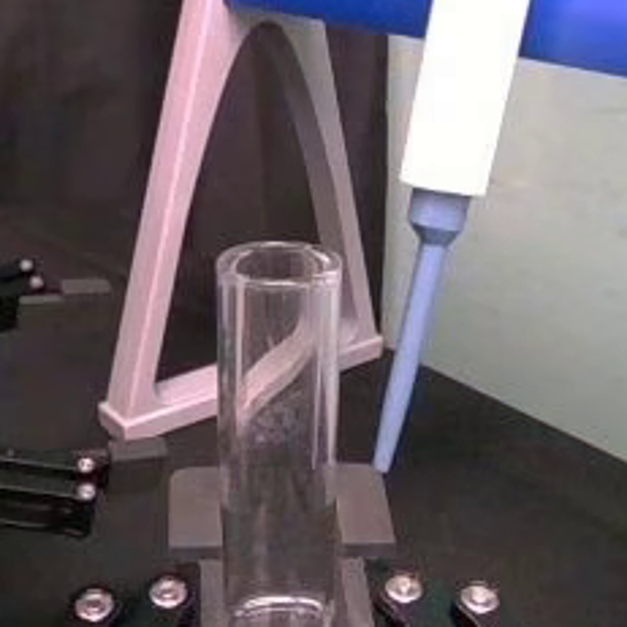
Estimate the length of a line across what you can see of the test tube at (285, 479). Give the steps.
Physical size ≈ 1.5 cm
Edges: (221, 479), (332, 479)
Size in the image = 332 - 221 = 111 px
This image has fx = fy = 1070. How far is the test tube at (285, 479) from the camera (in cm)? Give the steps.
Distance = focal length · physical size / size in the image = 1070 · 1.5 / 111 = 14.5 cm
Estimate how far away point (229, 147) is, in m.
0.917
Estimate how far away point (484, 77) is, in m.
0.334
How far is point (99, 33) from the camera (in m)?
0.816
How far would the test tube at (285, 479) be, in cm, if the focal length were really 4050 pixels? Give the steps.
Distance = focal length · physical size / size in the image = 4050 · 1.5 / 111 = 54.7 cm
